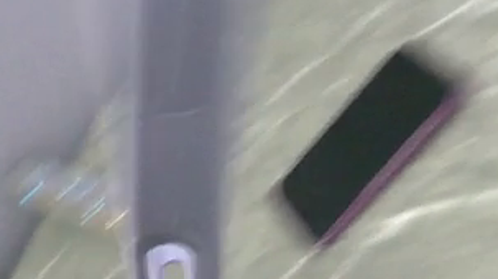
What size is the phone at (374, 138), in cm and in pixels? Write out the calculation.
Physical span ≈ 13.5 cm
Edges: (300, 222), (436, 69)
Span in pixels = sqrt((436 - 300)^2 + (222 - 69)^2) = 205 px
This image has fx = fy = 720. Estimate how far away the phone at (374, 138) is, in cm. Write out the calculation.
Depth = focal length * physical span / span in pixels = 720 * 13.5 / 205 = 47.4 cm
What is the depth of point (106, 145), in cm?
72.3
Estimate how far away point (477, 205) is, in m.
0.418
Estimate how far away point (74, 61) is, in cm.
75.1
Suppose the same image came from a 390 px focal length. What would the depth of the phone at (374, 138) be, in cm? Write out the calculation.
Depth = focal length * physical span / span in pixels = 390 * 13.5 / 205 = 25.7 cm
